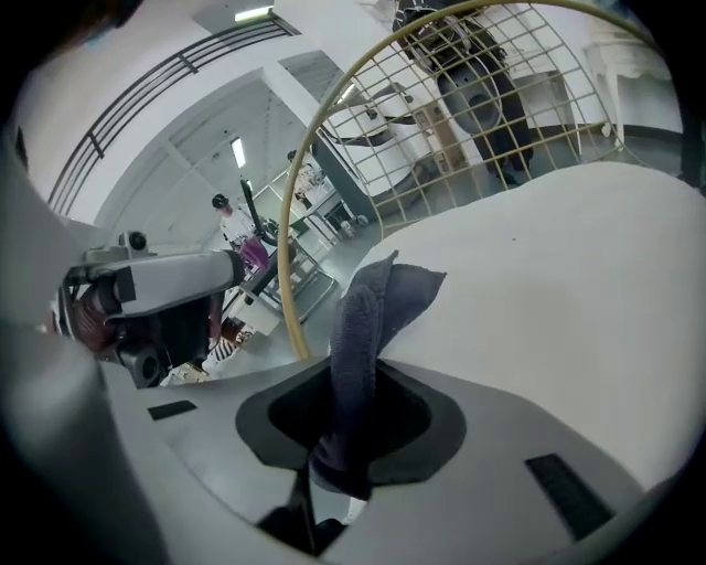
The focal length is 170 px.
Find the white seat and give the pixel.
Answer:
[552,298]

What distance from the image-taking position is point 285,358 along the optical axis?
1.055 meters

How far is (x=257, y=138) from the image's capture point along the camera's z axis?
9.228 feet

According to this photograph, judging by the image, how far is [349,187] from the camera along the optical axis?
146.2cm

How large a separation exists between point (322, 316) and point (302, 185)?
194.8 cm

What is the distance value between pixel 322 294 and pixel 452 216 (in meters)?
1.199

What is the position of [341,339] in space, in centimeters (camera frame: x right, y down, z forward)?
(-0.7, 3.3, 8.4)

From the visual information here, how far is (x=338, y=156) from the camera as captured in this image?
123.7cm

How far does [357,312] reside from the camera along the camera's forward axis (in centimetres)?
8.6

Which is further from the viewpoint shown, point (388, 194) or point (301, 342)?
point (388, 194)

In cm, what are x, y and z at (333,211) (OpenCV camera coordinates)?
(-27.1, -86.1, 208.5)

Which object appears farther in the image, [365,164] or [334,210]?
[334,210]

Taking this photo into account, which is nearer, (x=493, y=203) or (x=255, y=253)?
(x=493, y=203)

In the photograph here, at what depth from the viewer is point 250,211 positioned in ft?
3.041

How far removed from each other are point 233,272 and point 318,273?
1.622 m

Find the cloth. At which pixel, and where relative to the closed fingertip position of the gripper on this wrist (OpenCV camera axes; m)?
(370, 315), offset (0.015, -0.033, -0.021)

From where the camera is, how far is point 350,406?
0.247ft

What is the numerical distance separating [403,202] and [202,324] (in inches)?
58.20

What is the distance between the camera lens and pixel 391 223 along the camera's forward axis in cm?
138.8
